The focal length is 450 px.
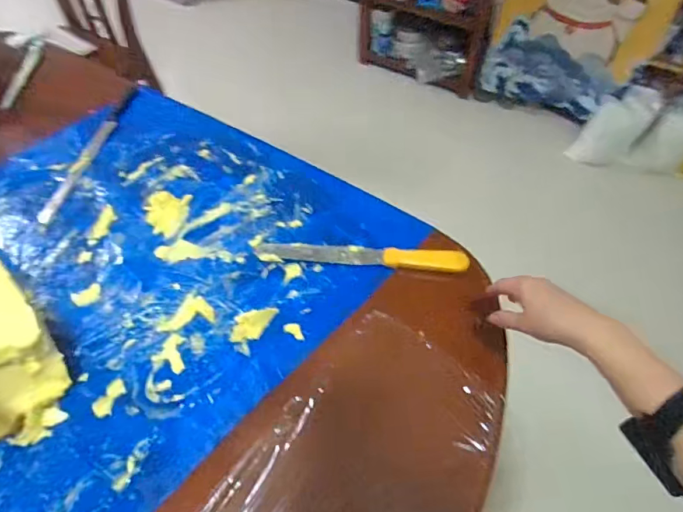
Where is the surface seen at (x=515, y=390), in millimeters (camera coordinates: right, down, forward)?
(368, 285, 925)

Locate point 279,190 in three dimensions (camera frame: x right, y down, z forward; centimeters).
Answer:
(-10.7, -11.3, 78.4)

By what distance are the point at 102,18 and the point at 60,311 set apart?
4.240 ft

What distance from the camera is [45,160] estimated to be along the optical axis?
82.9cm

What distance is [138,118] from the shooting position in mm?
889

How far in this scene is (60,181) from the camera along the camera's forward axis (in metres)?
0.80

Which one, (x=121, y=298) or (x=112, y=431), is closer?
(x=112, y=431)

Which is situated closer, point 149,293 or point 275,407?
point 275,407

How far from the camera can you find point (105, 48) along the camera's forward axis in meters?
1.51

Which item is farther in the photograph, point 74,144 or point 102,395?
point 74,144

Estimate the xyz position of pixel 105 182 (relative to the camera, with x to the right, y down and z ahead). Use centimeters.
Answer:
(-40.6, -12.6, 79.3)

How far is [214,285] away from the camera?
2.230 ft

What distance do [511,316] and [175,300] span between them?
18.26 inches

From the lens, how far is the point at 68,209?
2.484 feet

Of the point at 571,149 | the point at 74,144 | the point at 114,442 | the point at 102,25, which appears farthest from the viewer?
the point at 571,149

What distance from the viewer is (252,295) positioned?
66.6 cm

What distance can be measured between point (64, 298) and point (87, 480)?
264 mm

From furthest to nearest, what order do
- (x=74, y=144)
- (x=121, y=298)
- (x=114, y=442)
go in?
(x=74, y=144)
(x=121, y=298)
(x=114, y=442)

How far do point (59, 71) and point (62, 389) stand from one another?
760mm

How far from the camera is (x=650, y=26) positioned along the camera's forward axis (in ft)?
4.93

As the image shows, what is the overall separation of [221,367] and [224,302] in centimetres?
9.6

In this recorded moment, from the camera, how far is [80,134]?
34.14 inches

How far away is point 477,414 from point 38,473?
53.1 cm
